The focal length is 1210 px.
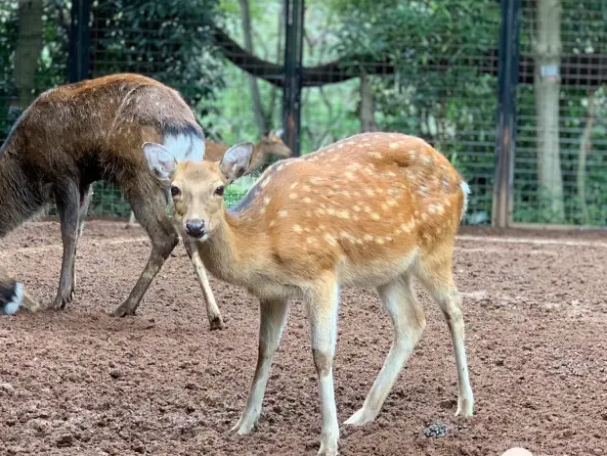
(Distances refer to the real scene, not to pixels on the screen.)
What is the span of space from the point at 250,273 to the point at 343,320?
90.3 inches

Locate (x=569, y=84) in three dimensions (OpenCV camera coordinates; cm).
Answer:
(290, -157, 1329)

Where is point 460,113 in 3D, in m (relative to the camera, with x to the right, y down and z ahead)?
(1.65, -1.21, 12.76)

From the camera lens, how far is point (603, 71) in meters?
13.3

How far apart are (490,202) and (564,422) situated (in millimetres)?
8231

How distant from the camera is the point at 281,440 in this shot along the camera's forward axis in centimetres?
446

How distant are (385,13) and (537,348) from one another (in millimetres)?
7759

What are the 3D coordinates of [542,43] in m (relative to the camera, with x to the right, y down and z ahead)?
(2.52, -1.94, 12.81)

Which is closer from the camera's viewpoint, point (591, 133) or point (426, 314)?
point (426, 314)

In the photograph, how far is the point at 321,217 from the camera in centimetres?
462

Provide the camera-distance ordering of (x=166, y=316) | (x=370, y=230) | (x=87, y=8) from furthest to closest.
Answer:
(x=87, y=8)
(x=166, y=316)
(x=370, y=230)

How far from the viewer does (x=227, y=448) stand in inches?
170

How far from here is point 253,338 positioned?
20.3ft

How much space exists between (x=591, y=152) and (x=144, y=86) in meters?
7.10

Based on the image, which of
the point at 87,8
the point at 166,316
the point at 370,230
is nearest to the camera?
the point at 370,230

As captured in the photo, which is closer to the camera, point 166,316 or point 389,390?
point 389,390

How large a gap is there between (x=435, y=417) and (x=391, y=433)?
12.7 inches

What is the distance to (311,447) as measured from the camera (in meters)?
4.39

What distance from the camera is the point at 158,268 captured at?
22.1ft

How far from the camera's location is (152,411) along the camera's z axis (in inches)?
186

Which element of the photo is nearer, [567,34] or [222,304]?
[222,304]

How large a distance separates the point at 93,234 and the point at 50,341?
4151 mm

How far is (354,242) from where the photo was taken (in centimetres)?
467
